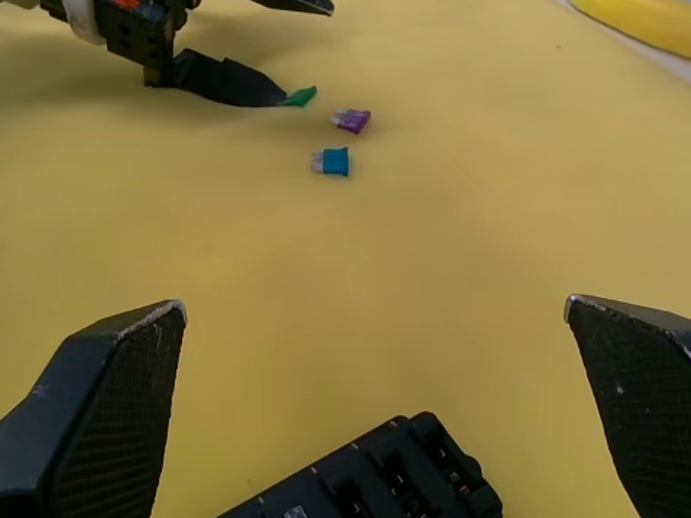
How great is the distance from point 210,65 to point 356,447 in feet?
0.784

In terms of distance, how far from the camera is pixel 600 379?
0.096 meters

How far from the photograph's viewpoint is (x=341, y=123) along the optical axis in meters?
0.294

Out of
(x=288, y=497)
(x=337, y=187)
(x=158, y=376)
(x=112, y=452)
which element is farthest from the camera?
(x=337, y=187)

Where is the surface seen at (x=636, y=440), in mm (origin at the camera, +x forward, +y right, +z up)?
(85, 43, -27)

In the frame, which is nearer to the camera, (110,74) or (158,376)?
(158,376)

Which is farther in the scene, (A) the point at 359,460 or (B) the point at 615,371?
(A) the point at 359,460

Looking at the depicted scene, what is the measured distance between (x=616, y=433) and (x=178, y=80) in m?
0.277

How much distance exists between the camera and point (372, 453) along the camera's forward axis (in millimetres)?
151

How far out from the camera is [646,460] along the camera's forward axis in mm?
82

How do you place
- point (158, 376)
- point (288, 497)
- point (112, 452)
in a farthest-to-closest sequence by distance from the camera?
1. point (288, 497)
2. point (158, 376)
3. point (112, 452)

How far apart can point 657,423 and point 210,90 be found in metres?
0.273

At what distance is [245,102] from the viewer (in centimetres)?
30.0

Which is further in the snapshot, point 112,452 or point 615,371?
point 615,371

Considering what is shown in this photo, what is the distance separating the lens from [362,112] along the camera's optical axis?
11.90 inches

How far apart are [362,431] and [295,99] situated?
0.192 meters

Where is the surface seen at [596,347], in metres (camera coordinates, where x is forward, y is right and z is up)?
(0.097, 0.042, -0.015)

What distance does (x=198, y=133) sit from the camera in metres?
0.275

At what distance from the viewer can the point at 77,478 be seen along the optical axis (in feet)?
0.198

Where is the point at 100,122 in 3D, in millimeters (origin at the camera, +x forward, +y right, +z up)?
(268, -117, 65)

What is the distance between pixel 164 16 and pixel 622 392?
0.262 m

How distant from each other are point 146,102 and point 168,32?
0.035 m

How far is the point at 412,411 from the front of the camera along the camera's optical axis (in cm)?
18.7
